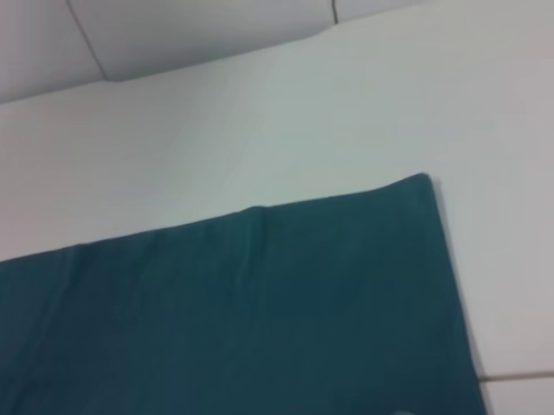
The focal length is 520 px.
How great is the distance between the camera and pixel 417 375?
33.0 cm

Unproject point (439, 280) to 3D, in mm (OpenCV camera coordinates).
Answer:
(114, 51, 382)

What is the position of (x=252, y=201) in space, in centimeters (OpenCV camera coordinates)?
(-2.9, -0.9, 51.6)

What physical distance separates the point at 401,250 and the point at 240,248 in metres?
0.141

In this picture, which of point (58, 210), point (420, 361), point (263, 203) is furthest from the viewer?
point (58, 210)

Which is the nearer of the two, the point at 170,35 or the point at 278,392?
the point at 278,392

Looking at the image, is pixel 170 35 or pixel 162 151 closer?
pixel 162 151

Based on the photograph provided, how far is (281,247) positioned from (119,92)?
48.9 centimetres

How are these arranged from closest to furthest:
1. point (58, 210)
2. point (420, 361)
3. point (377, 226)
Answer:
point (420, 361) → point (377, 226) → point (58, 210)

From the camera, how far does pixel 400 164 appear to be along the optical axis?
49.7cm

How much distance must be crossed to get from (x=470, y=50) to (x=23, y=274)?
1.801ft

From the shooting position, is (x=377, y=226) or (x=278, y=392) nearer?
(x=278, y=392)

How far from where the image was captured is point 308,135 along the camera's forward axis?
1.905 feet

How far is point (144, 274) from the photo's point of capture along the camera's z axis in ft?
1.550

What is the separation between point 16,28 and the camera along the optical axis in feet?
2.624

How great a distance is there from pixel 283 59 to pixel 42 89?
41.7 centimetres

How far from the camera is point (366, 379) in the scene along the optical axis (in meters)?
0.337

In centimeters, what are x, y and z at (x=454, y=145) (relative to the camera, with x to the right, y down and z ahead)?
(16.2, -6.1, 49.8)

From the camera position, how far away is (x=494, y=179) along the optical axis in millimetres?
448

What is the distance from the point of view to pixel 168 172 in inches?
23.48

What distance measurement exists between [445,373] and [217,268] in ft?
0.683

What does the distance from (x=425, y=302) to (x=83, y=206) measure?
394mm

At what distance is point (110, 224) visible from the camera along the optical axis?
547 mm
